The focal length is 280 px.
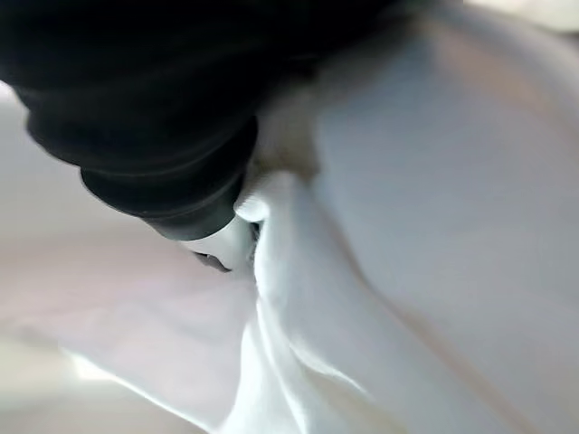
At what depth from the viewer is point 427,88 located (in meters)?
0.090

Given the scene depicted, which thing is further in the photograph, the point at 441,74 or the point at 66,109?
the point at 441,74

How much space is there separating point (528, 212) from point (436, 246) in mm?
28

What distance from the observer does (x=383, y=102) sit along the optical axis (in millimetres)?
92

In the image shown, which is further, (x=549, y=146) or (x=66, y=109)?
(x=549, y=146)

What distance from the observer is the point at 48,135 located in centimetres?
6.2

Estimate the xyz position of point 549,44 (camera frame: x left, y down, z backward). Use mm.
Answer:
(-82, -56, -84)

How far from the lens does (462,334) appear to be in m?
0.087

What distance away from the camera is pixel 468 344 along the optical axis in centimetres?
8.7

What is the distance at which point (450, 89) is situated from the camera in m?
0.089

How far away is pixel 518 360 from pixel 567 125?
7.0cm

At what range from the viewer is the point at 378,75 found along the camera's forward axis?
0.090 m

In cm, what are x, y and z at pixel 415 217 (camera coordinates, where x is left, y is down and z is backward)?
(-4.4, -0.4, -9.1)

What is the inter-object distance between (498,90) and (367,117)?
39 millimetres

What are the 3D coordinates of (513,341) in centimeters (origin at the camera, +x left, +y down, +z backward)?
(-6.9, 3.3, -8.3)

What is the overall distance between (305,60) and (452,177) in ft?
0.189

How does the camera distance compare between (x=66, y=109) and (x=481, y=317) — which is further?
(x=481, y=317)

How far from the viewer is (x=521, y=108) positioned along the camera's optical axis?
8.6 cm

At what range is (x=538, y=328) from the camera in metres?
0.081
